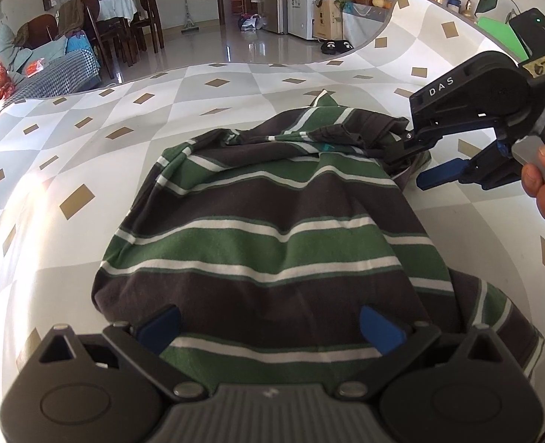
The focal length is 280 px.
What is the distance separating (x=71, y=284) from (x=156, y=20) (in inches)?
126.23

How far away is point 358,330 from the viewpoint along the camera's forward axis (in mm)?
144

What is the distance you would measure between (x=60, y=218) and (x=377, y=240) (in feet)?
1.046

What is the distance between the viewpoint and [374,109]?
382mm

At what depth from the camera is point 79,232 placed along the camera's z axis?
23.1 centimetres

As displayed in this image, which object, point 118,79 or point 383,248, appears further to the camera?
point 118,79

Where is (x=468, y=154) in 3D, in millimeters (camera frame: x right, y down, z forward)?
(272, -99, 307)

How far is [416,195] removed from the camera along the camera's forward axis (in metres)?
0.248

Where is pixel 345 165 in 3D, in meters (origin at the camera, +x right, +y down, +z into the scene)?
(0.060, -0.047, 0.220)

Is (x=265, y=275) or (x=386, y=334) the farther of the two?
(x=265, y=275)

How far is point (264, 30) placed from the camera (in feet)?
9.286

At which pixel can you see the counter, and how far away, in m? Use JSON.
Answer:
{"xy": [78, 153], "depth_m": 0.375}

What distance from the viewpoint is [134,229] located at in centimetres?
20.3

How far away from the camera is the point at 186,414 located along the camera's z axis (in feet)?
0.155

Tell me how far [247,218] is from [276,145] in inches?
2.84

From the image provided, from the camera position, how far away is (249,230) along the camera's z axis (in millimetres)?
192

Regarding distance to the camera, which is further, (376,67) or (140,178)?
(376,67)

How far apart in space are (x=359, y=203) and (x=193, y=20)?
492.2cm
